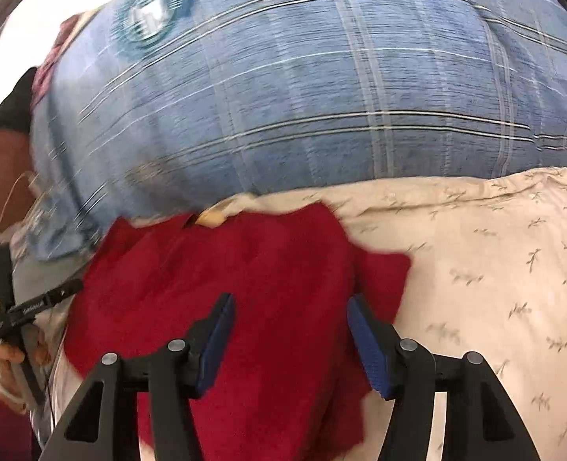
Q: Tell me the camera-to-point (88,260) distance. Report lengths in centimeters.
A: 41 cm
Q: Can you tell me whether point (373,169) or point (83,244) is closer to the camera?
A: point (373,169)
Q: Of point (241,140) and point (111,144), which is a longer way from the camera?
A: point (111,144)
